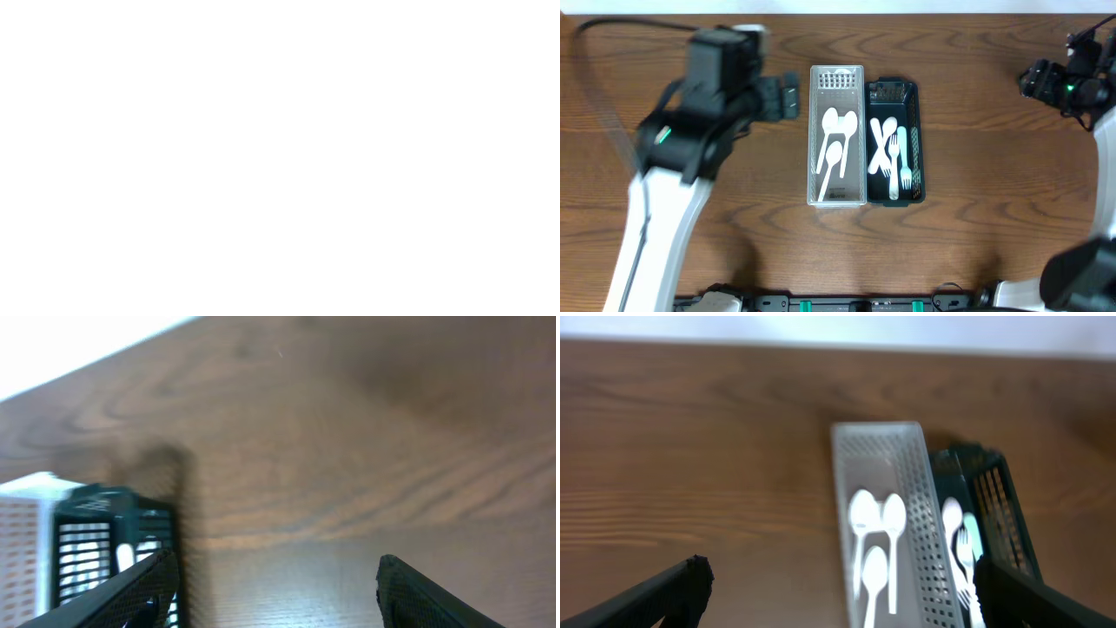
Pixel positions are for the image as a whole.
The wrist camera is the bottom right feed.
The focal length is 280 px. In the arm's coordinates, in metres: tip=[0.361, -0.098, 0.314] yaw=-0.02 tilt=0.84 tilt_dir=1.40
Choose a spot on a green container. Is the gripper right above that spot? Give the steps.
Green container: pixel (999, 504)
Going straight down, the gripper lands at: (799, 579)
Offset right in the image ≈ 0.284 m
Offset up in the image ≈ 0.109 m
Image right, in the arm's axes = (cos(yaw), sin(yaw)) = (cos(-0.02), sin(-0.02)) = (1.000, -0.020)
Image up, in the arm's axes = (-sin(yaw), cos(yaw)) = (0.020, 1.000)
Move = offset right × image right + offset up × image up = 0.284 × (1.000, -0.020) + 0.109 × (0.020, 1.000) = (0.286, 0.103) m
Target = tip + move = (0.361, -0.098) + (0.286, 0.103) = (0.647, 0.005) m
Distance to move = √(0.286² + 0.103²) = 0.304 m
Lined up (within 0.02 m)? 0.304 ≥ 0.02, so no
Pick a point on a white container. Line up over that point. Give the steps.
White container: pixel (918, 515)
Going straight down, the gripper lands at: (799, 579)
Offset right in the image ≈ 0.160 m
Offset up in the image ≈ 0.087 m
Image right, in the arm's axes = (cos(yaw), sin(yaw)) = (cos(-0.02), sin(-0.02)) = (1.000, -0.020)
Image up, in the arm's axes = (-sin(yaw), cos(yaw)) = (0.020, 1.000)
Move = offset right × image right + offset up × image up = 0.160 × (1.000, -0.020) + 0.087 × (0.020, 1.000) = (0.162, 0.084) m
Target = tip + move = (0.361, -0.098) + (0.162, 0.084) = (0.523, -0.014) m
Distance to move = √(0.162² + 0.084²) = 0.182 m
Lined up to begin with (within 0.02 m)? 0.182 ≥ 0.02, so no
